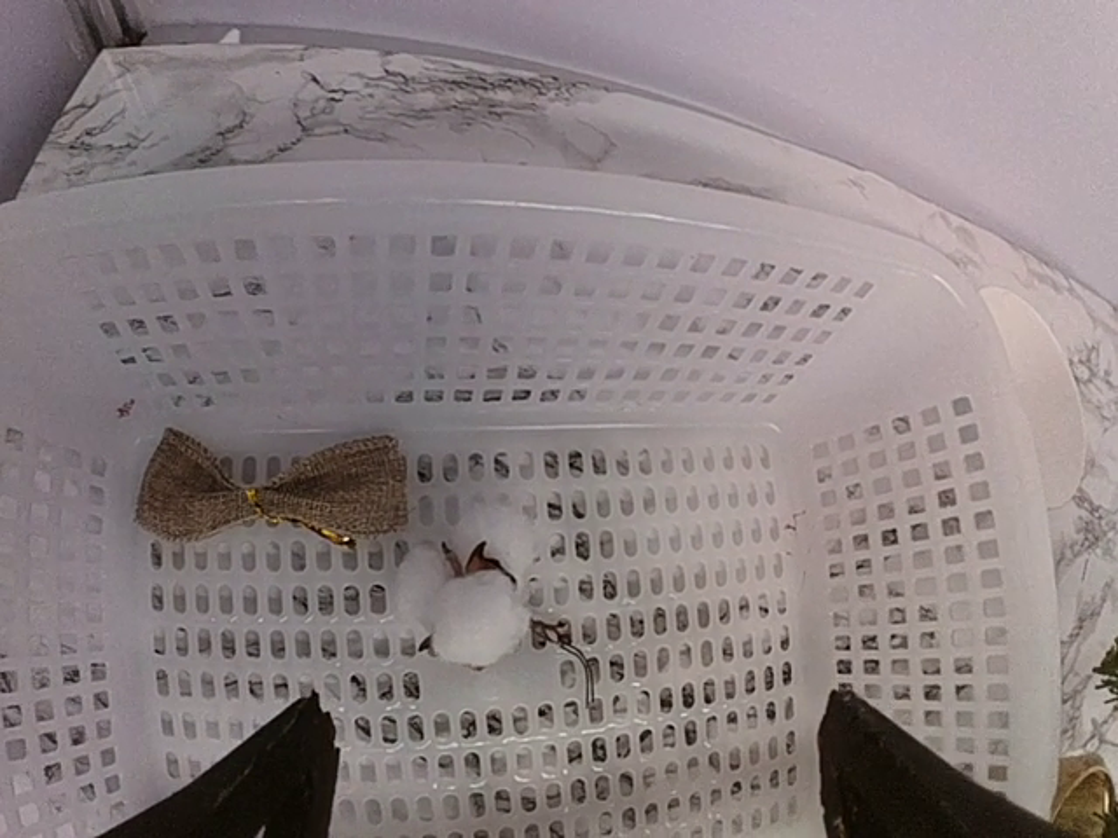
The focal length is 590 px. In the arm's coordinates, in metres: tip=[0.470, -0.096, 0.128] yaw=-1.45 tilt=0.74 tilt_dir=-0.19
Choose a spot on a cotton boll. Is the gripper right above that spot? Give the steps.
Cotton boll: at (483, 618)
Spot straight below the gripper: (493, 663)
Gap right in the picture ≈ -0.008 m
Gap up in the picture ≈ 0.019 m
Picture right, in the arm's axes = (cos(yaw), sin(yaw)) = (cos(-1.45), sin(-1.45)) = (0.121, -0.993)
Picture up, in the arm's axes = (-sin(yaw), cos(yaw)) = (0.993, 0.121)
Move = gap right × picture right + gap up × picture up = -0.008 × (0.121, -0.993) + 0.019 × (0.993, 0.121) = (0.018, 0.010) m
Target = tip + move = (0.470, -0.096) + (0.018, 0.010) = (0.488, -0.086) m
Distance to move = √(0.018² + 0.010²) = 0.021 m
Lined up (within 0.02 m)? 0.021 ≥ 0.02, so no
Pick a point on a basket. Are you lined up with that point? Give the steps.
Basket: at (743, 405)
Spot straight below the gripper: (493, 663)
Gap right in the picture ≈ 0.103 m
Gap up in the picture ≈ 0.100 m
Picture right, in the arm's axes = (cos(yaw), sin(yaw)) = (cos(-1.45), sin(-1.45)) = (0.121, -0.993)
Picture up, in the arm's axes = (-sin(yaw), cos(yaw)) = (0.993, 0.121)
Move = gap right × picture right + gap up × picture up = 0.103 × (0.121, -0.993) + 0.100 × (0.993, 0.121) = (0.112, -0.090) m
Target = tip + move = (0.470, -0.096) + (0.112, -0.090) = (0.582, -0.186) m
Distance to move = √(0.112² + (-0.090)²) = 0.144 m
Lined up (within 0.02 m)? 0.144 ≥ 0.02, so no
